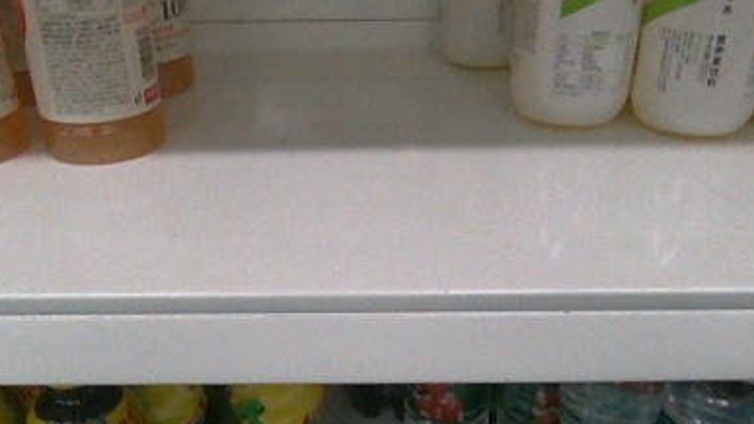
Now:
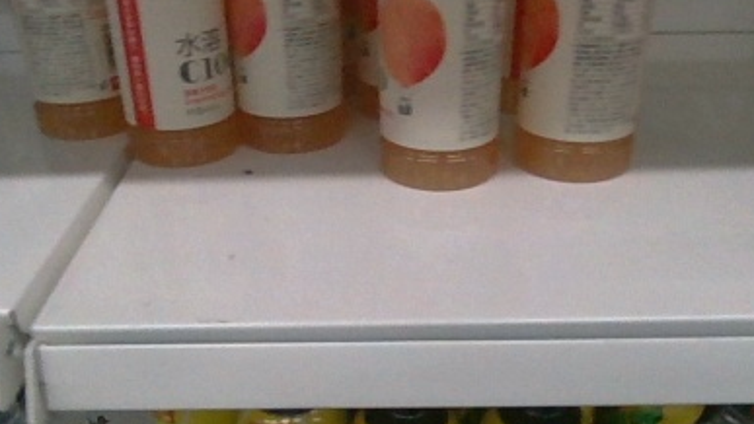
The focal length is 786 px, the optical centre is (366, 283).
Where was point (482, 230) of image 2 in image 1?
out of view
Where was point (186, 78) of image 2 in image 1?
out of view
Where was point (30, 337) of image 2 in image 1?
out of view
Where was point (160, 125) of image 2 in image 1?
out of view
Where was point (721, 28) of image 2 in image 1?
[381, 15]
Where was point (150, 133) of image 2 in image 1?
out of view
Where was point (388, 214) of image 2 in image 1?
out of view
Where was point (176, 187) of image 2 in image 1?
out of view
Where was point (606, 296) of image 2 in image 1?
out of view
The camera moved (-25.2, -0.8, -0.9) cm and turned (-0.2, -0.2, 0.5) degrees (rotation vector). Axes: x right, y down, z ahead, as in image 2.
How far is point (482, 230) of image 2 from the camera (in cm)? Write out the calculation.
In image 1: out of view, so can't triangulate
Estimated depth ~ 37.0 cm
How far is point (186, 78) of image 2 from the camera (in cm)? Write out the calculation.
In image 1: out of view, so can't triangulate
Estimated depth ~ 41.3 cm
